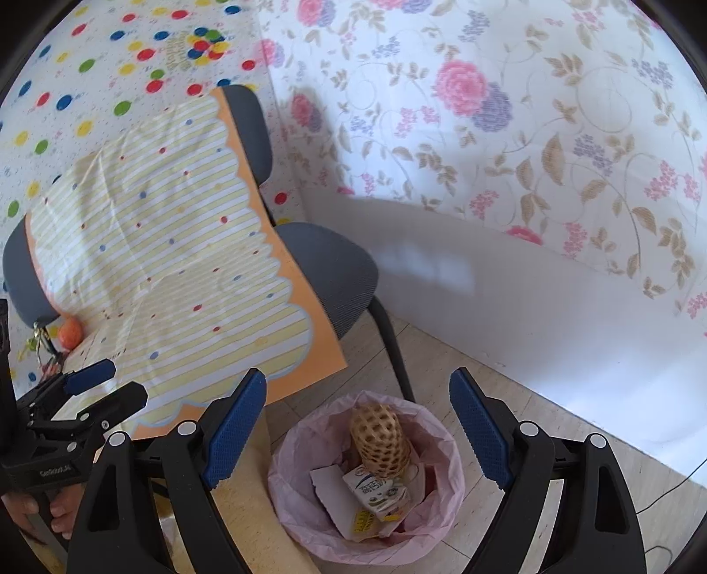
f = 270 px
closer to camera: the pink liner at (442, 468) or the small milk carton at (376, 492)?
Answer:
It looks like the pink liner is nearer.
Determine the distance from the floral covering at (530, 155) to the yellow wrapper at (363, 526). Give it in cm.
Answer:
Around 67.3 cm, point to point.
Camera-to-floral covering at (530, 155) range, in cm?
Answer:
About 32.9 cm from the camera.
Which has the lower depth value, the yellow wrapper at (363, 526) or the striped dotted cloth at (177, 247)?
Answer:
It's the yellow wrapper.
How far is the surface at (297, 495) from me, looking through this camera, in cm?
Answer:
The surface at (297, 495) sits about 32.8 cm away.
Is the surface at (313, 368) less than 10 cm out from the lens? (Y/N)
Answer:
N
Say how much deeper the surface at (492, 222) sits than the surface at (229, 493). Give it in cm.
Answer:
Roughly 22.1 cm.
